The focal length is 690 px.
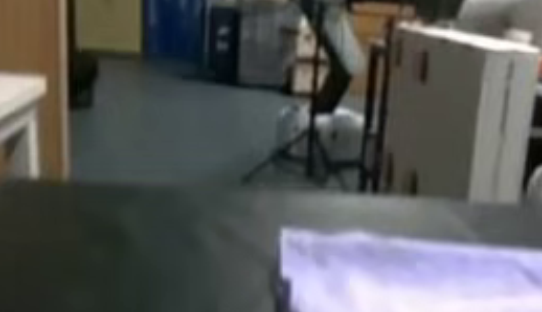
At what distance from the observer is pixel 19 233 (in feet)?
1.600

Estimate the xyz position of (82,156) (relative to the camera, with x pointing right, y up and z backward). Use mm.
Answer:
(-989, -13, -3817)

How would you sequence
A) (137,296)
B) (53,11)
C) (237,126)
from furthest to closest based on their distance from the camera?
(237,126) > (53,11) > (137,296)

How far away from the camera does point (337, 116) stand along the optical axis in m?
3.905

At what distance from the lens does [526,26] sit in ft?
8.097

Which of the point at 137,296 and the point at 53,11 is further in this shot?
the point at 53,11

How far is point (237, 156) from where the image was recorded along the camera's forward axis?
4.034 meters

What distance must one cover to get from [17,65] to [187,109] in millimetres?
3035

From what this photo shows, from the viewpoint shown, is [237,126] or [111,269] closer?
[111,269]

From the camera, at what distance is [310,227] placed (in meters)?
0.523

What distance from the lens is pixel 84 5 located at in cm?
699.8

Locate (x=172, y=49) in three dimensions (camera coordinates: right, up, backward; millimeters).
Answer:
(-921, 998, -6919)

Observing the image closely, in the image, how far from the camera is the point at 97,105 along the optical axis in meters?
5.130

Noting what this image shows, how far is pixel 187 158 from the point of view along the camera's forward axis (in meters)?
3.913

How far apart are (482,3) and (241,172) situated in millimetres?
1531

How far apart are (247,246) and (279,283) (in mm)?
66

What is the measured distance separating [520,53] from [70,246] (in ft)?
3.425

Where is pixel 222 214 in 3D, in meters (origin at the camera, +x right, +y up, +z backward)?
(-0.037, -0.047, -0.544)

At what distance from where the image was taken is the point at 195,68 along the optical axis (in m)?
6.828

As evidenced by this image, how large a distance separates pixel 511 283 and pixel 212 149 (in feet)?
12.156

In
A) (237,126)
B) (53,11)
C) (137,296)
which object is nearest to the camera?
(137,296)

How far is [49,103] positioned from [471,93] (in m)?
1.250
